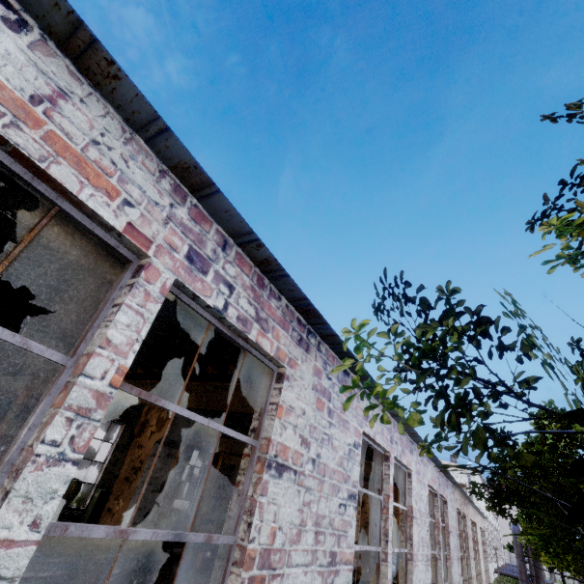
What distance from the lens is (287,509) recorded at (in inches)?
126

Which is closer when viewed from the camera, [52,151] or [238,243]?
[52,151]

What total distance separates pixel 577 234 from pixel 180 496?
32.7 m

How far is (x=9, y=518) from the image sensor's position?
1.40 metres

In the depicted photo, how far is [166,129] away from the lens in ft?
7.04

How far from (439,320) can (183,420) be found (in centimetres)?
464

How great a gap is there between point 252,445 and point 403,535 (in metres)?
6.39

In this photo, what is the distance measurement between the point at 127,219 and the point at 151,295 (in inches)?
21.2

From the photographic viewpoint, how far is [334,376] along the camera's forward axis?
4569mm

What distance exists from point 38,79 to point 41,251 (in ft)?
6.63

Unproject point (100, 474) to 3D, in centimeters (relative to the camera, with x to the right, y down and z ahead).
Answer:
(-800, 762, 1290)

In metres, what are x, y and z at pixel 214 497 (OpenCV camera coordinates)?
(-4.36, 11.55, 17.44)

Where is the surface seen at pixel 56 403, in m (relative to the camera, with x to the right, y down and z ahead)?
(-1.28, 0.61, 1.67)

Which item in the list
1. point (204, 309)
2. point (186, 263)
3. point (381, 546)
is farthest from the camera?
point (381, 546)

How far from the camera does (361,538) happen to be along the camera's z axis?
1297 centimetres

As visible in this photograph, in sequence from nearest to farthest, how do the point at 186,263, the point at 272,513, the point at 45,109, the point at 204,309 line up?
the point at 45,109, the point at 186,263, the point at 204,309, the point at 272,513

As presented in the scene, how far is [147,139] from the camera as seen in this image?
224 centimetres

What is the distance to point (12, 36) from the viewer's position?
163 centimetres

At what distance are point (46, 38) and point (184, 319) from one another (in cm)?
286

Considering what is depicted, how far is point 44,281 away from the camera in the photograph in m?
3.69

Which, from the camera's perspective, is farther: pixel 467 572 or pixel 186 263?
pixel 467 572

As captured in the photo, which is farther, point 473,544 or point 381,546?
point 473,544

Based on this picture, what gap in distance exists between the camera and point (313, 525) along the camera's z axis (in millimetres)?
3568
